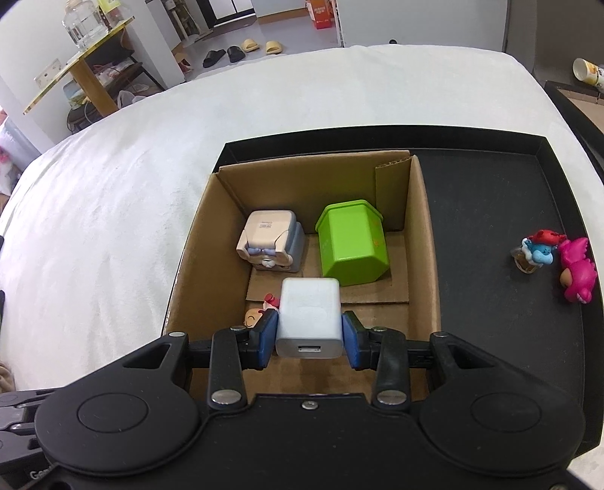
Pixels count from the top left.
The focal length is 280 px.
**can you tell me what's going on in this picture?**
a black gripper is holding a small white block over an open cardboard box with a few little items in it, set in a black tray on a cloth-covered table.

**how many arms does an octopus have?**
an octopus has eight arms.

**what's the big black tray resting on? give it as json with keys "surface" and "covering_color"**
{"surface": "cloth-covered table", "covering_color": "white"}

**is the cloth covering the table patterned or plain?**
plain, no pattern

**Determine whether the open cardboard box at column 313, row 181 is located at a distance greater than 100 millimeters from the camera. (Y/N)**
Y

